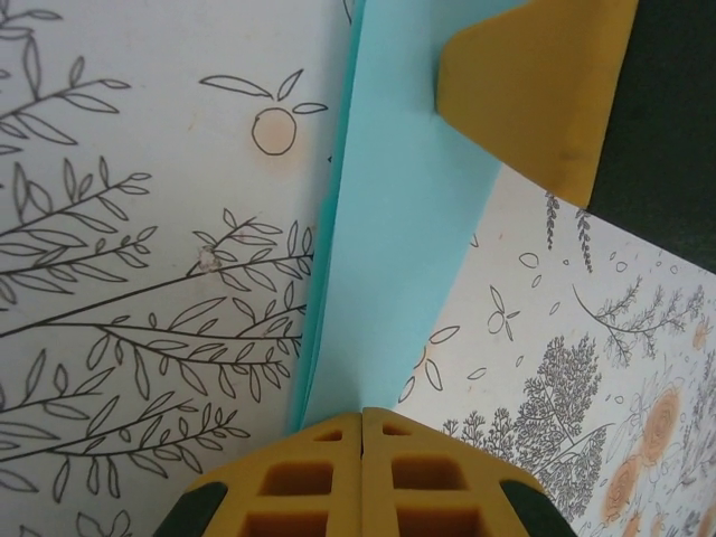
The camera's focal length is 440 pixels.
Question: Where along the depth axis is point <27, 500>, counting from the camera?
A) 6 centimetres
B) 12 centimetres
Answer: A

Question: between point <79, 176> and point <470, 322> which is further from camera
A) point <79, 176>
B) point <470, 322>
Answer: B

Question: depth of point <568, 329>
A) 9 centimetres
B) 25 centimetres
C) 43 centimetres
D) 15 centimetres
Answer: D

Question: Compare point <301, 366> with point <563, 245>: which one is closer to the camera?
A) point <301, 366>
B) point <563, 245>
Answer: A

Question: Please estimate how far point <470, 322> lies from point <563, 245>.
A) 5 centimetres
B) 2 centimetres
C) 1 centimetre
D) 3 centimetres
Answer: A

